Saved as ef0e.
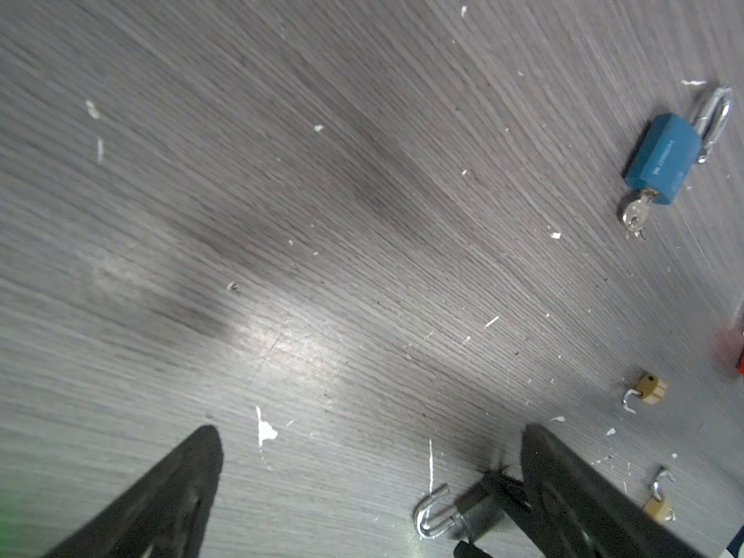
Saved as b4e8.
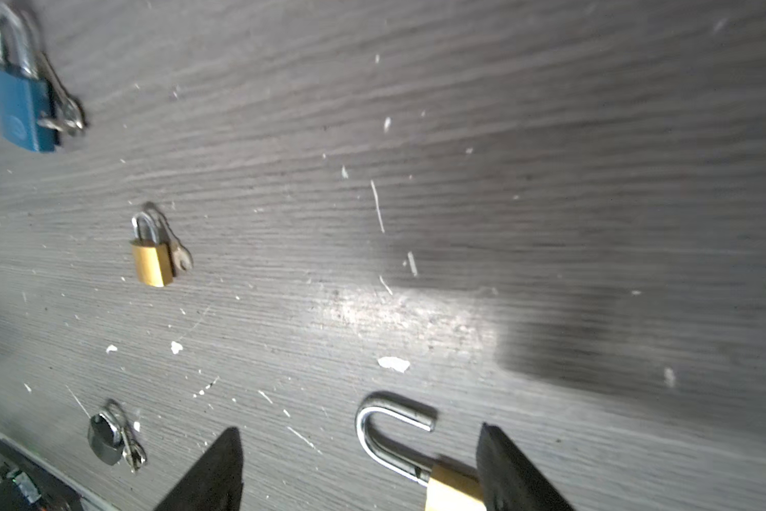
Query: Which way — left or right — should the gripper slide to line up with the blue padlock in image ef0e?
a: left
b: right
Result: b
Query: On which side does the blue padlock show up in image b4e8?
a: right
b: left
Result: b
